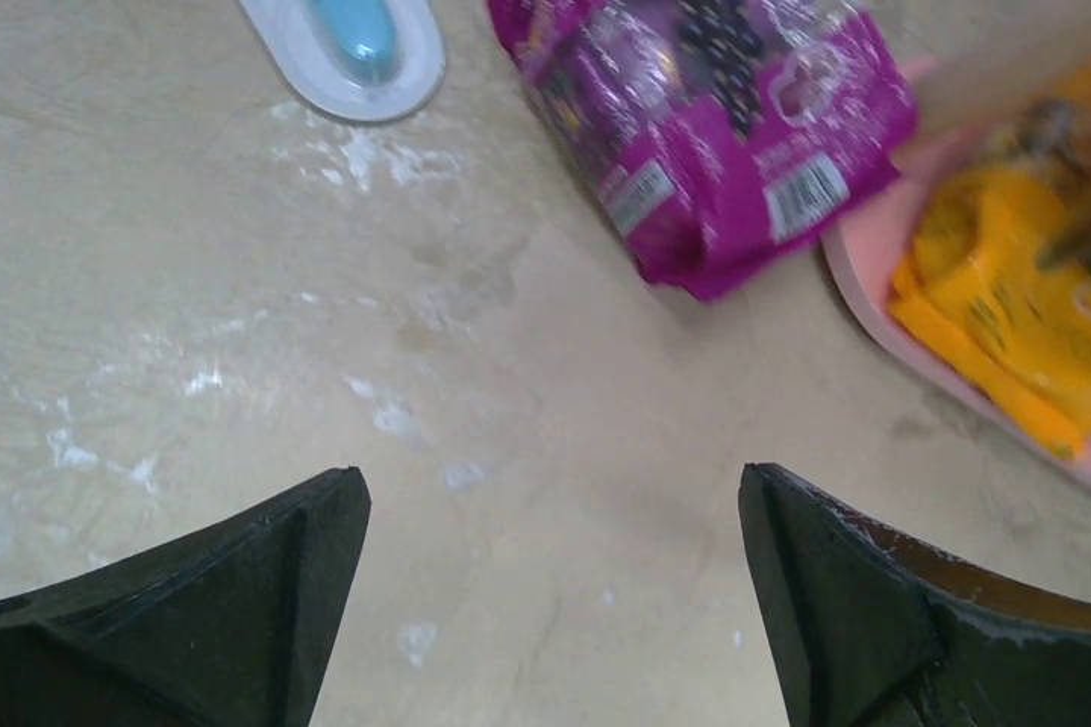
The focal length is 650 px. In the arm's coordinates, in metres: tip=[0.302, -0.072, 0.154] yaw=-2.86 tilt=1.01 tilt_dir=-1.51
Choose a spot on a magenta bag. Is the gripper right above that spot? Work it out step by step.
Magenta bag: at (728, 109)
Going straight down, the gripper lands at: (463, 473)
Gap right in the image ~ 0.088 m
Gap up in the image ~ 0.141 m
Image right, in the arm's axes = (cos(yaw), sin(yaw)) = (cos(-2.86), sin(-2.86)) = (-0.961, -0.278)
Image up, in the arm's axes = (-sin(yaw), cos(yaw)) = (0.278, -0.961)
Move = gap right * image right + gap up * image up = 0.088 * (-0.961, -0.278) + 0.141 * (0.278, -0.961) = (-0.045, -0.160) m
Target = tip + move = (0.302, -0.072) + (-0.045, -0.160) = (0.257, -0.232) m
Distance to move = sqrt((-0.045)**2 + (-0.160)**2) = 0.166 m
Lined up (within 0.02 m)? 0.166 >= 0.02, so no
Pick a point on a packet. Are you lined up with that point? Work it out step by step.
Packet: at (1022, 299)
Going straight down, the gripper lands at: (463, 473)
Gap right in the image ~ 0.241 m
Gap up in the image ~ 0.079 m
Image right, in the arm's axes = (cos(yaw), sin(yaw)) = (cos(-2.86), sin(-2.86)) = (-0.961, -0.278)
Image up, in the arm's axes = (-sin(yaw), cos(yaw)) = (0.278, -0.961)
Move = gap right * image right + gap up * image up = 0.241 * (-0.961, -0.278) + 0.079 * (0.278, -0.961) = (-0.210, -0.143) m
Target = tip + move = (0.302, -0.072) + (-0.210, -0.143) = (0.092, -0.215) m
Distance to move = sqrt((-0.210)**2 + (-0.143)**2) = 0.254 m
Lined up (within 0.02 m)? 0.254 >= 0.02, so no
